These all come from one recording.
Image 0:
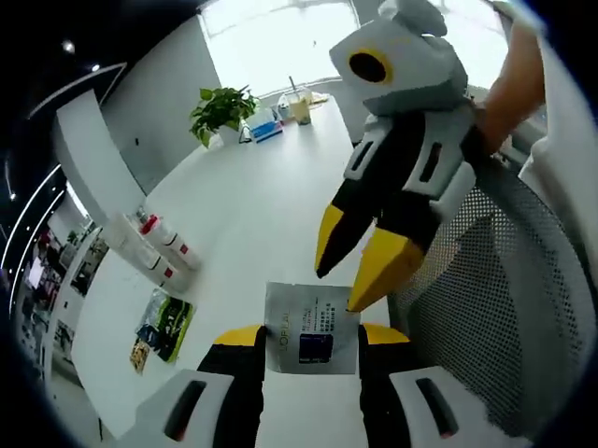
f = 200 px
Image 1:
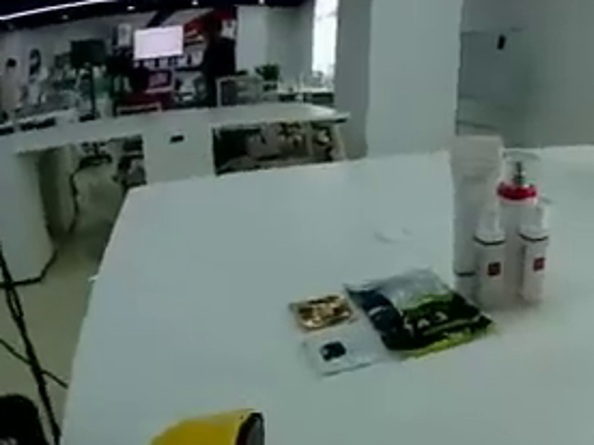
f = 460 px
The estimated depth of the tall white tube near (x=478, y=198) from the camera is 17.4 in.
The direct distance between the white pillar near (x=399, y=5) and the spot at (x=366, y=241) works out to 97.1 in.
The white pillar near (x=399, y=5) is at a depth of 103.5 in.
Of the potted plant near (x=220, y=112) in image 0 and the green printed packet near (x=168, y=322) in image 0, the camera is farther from the potted plant.
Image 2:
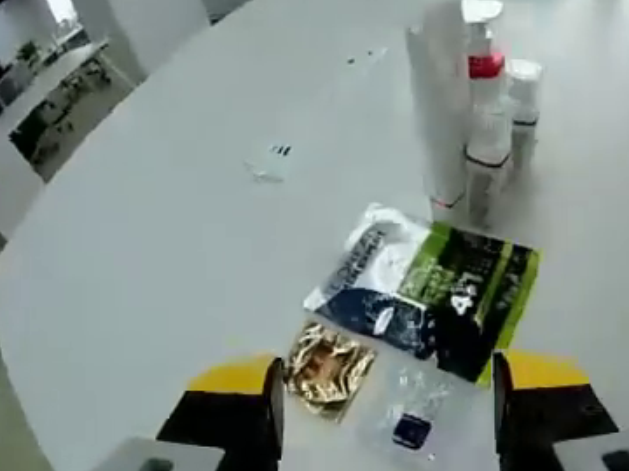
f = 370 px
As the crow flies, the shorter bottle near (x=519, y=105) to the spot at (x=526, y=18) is 16.5 in.
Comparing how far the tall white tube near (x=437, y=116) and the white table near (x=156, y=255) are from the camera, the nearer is the tall white tube.
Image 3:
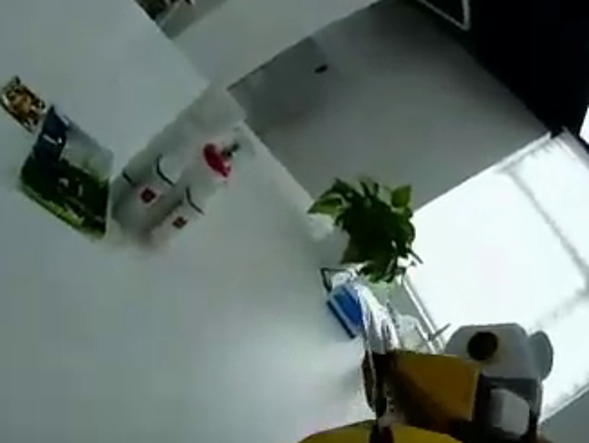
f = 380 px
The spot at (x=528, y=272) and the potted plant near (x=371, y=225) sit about 66.0 in from each other.
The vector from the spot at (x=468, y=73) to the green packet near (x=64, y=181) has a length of 129.5 in.
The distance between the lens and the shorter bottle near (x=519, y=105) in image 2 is 8.7 in.
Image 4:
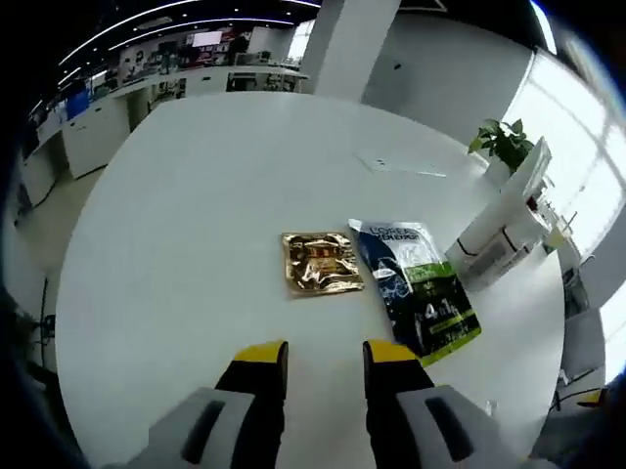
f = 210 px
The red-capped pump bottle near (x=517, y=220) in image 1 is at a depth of 17.1 in.
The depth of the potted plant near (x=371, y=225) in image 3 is 46.8 in.
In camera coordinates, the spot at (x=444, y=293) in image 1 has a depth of 19.1 in.
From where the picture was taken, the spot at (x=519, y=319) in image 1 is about 16.6 in away.
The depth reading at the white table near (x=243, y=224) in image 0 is 15.1 in.
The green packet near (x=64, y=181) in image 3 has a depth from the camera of 13.5 in.
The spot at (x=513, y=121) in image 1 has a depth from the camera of 123.3 in.
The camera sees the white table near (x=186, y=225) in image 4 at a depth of 6.1 in.
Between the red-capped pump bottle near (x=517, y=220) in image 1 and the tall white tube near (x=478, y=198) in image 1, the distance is 1.9 in.
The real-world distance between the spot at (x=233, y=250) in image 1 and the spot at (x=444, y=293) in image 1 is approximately 12.5 in.
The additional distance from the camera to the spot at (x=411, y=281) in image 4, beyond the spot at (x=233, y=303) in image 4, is 1.9 in.
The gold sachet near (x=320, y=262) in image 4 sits 6.6 in from the camera.
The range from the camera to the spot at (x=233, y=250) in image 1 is 26.3 in.
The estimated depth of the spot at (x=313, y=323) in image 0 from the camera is 4.2 in.
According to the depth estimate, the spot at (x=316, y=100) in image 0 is 50.1 in from the camera.
